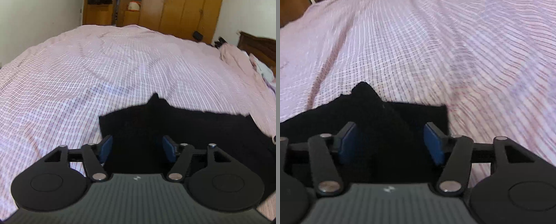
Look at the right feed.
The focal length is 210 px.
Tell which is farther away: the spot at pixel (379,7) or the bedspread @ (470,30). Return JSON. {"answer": "spot at pixel (379,7)"}
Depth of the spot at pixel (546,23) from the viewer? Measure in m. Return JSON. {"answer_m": 0.254}
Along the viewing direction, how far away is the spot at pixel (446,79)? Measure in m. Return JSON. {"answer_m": 0.245}
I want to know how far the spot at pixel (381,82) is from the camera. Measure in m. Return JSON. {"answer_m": 0.288}
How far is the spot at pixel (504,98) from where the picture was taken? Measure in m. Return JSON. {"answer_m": 0.196}
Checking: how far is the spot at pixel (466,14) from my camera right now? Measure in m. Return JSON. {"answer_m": 0.335}
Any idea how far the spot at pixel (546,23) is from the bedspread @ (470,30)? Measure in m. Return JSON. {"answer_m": 0.126}
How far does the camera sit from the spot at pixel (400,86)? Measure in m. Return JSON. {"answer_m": 0.266}
